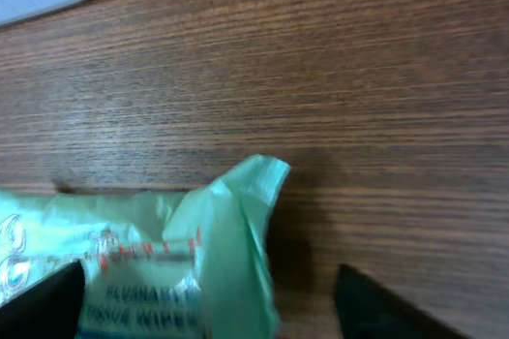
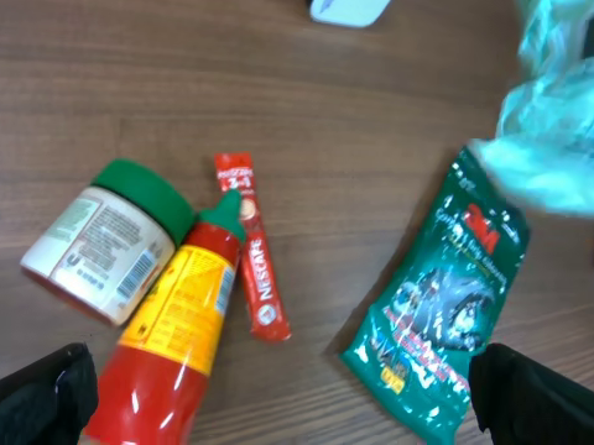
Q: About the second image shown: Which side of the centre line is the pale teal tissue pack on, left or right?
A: right
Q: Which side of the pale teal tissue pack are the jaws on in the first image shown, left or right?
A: right
